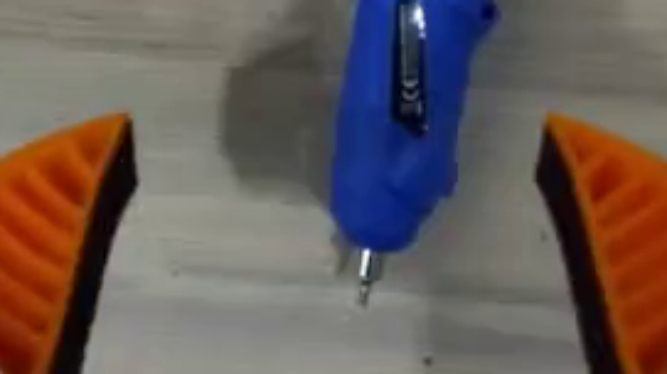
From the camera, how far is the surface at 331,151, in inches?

14.8 in

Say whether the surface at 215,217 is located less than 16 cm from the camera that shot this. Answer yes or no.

no

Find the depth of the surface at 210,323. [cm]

39.3 cm

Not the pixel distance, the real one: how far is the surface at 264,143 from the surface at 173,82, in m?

0.046 m

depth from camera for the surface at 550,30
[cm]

36.3 cm

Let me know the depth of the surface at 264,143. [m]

0.375 m

